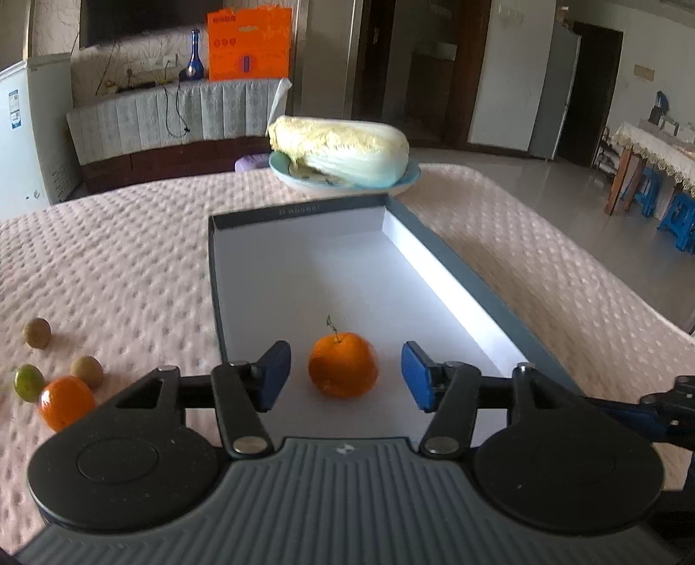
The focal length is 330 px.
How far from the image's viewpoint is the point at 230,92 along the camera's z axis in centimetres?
132.1

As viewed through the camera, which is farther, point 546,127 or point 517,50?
point 546,127

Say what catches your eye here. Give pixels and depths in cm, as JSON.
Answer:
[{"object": "long box", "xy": [303, 213], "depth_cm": 29.0}, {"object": "mandarin", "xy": [342, 364], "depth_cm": 14.0}]

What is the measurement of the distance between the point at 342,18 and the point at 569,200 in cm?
205.0

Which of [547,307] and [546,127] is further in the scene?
[546,127]

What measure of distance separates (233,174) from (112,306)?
26.7 cm

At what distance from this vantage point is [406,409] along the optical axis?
0.579 feet

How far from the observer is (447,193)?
0.441 metres

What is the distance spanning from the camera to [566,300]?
0.269 m

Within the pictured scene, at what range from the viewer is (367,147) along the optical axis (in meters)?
0.366

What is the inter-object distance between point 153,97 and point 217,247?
1501 mm

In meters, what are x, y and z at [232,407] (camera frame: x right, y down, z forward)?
(-0.029, 0.035, 0.074)

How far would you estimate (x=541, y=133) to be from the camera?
100.09 inches

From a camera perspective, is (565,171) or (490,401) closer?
(490,401)

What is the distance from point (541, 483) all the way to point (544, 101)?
3329mm

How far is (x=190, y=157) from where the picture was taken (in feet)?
4.775

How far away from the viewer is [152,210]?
33.8 cm

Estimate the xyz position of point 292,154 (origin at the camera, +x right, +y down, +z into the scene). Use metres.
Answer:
(-0.074, -0.159, 0.416)
